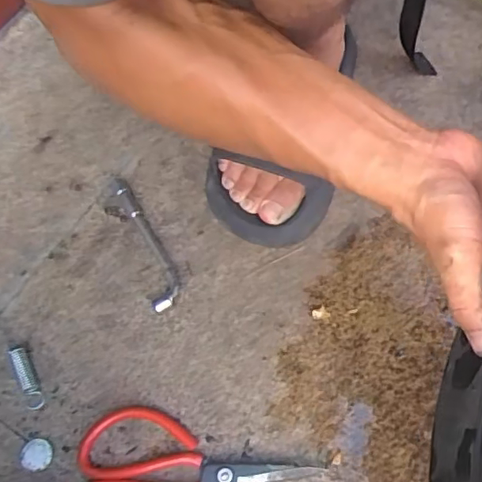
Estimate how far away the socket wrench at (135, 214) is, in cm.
50.6
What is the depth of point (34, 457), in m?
0.441
